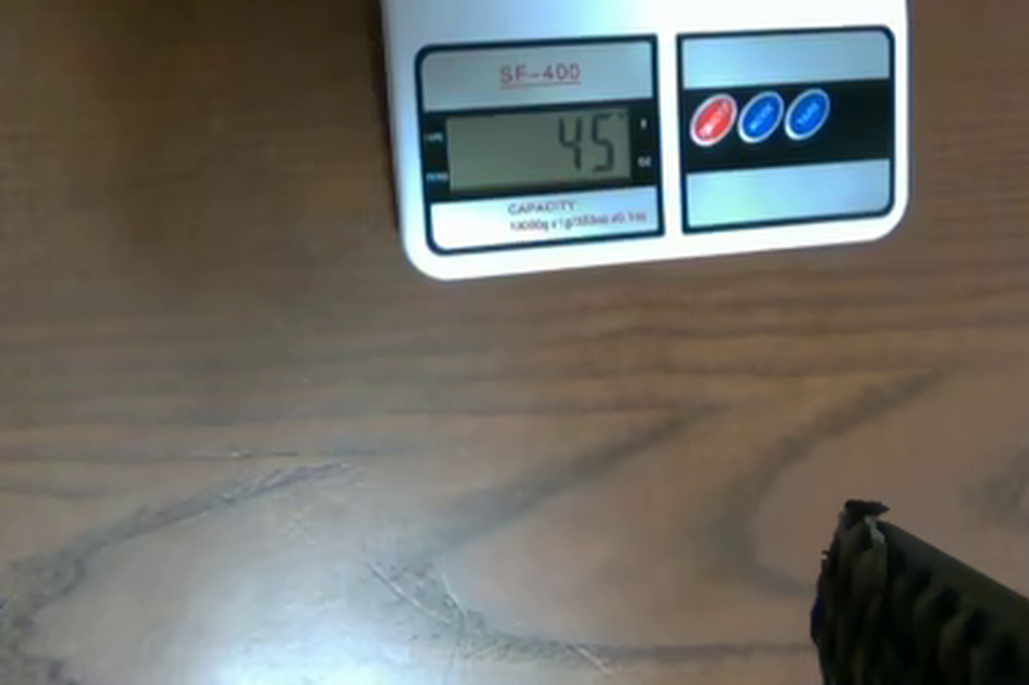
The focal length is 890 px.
Need to know how long the display is before moving on. Measure in m. No need to be exact. -> 0.05 m.
